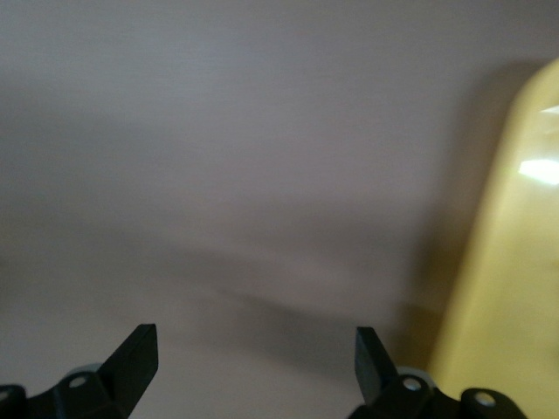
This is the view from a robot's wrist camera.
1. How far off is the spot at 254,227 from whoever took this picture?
8.8 inches
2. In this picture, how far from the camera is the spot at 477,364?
8.7 inches
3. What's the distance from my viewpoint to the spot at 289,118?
8.3 inches
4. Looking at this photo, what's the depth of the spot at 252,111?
8.3 inches
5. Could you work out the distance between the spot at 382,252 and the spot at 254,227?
3.3 inches
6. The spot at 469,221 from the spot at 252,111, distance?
6.0 inches
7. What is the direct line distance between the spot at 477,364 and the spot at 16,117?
13.8 inches
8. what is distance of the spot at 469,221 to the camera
8.2 inches
